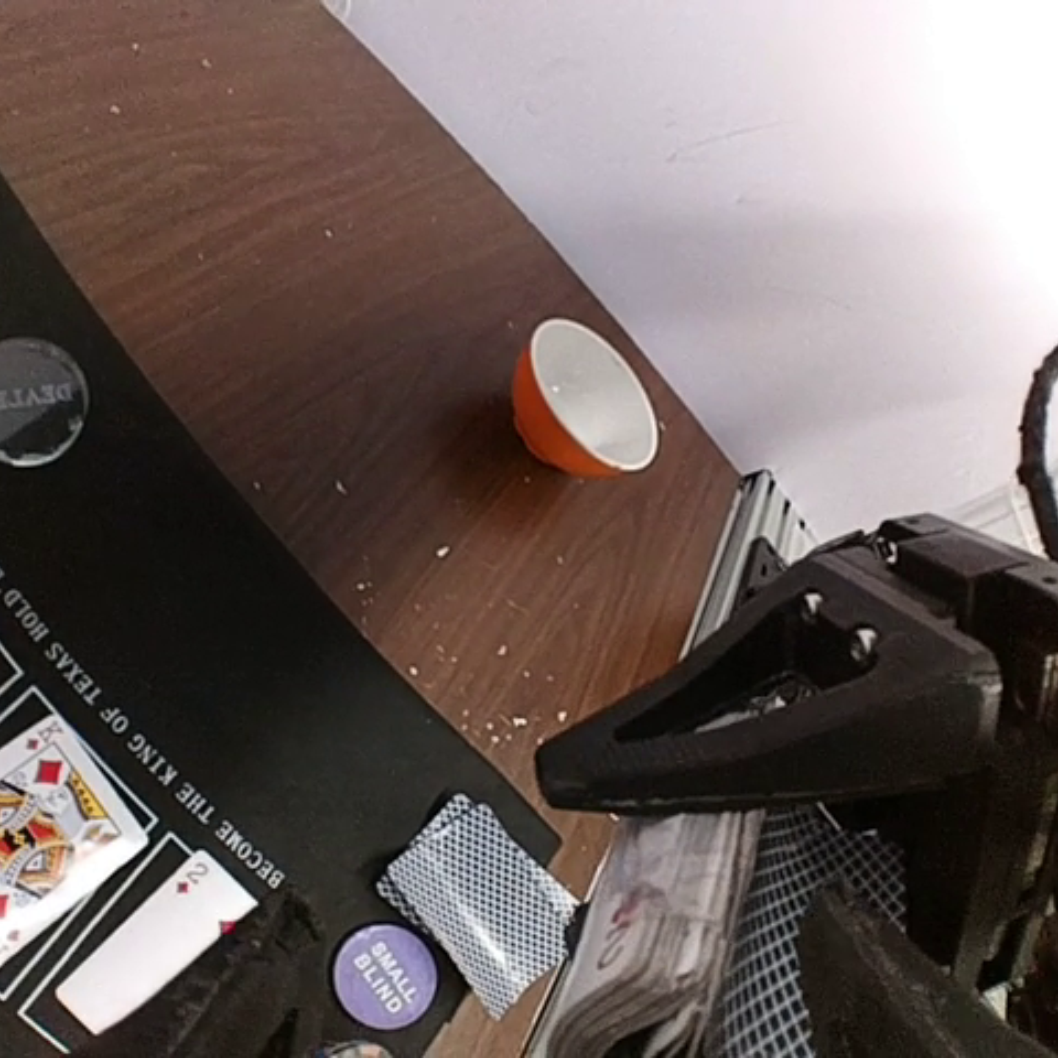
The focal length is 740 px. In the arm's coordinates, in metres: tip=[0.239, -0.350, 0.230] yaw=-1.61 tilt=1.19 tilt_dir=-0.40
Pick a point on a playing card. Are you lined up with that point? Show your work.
Playing card: pixel (23, 836)
Going straight down, the gripper lands at: (180, 940)
Error right in the image ≈ -0.068 m
Error up in the image ≈ 0.021 m
Image right, in the arm's axes = (cos(yaw), sin(yaw)) = (cos(-1.61), sin(-1.61)) = (-0.039, -0.999)
Image up, in the arm's axes = (-sin(yaw), cos(yaw)) = (0.999, -0.039)
Move = error right × image right + error up × image up = -0.068 × (-0.039, -0.999) + 0.021 × (0.999, -0.039) = (0.024, 0.067) m
Target = tip + move = (0.239, -0.350) + (0.024, 0.067) = (0.263, -0.283) m
Distance to move = √(0.024² + 0.067²) = 0.071 m
Lined up (within 0.02 m)? 0.071 ≥ 0.02, so no
